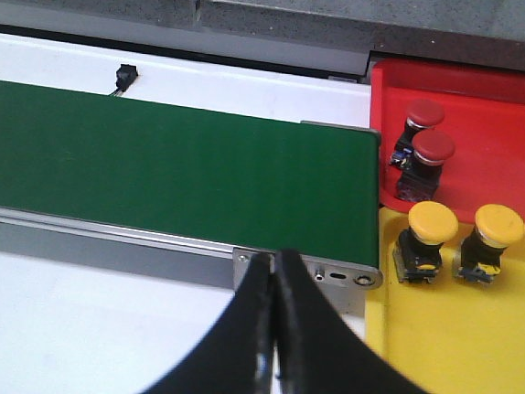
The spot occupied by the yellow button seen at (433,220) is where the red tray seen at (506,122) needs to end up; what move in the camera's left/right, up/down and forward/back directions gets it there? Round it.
16 cm to the left, 10 cm down, 20 cm back
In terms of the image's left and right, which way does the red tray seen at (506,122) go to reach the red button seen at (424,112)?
left
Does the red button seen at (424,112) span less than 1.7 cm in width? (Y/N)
N
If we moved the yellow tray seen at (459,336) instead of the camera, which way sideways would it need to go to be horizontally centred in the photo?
left
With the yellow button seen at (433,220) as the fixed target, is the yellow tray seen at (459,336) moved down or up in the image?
up
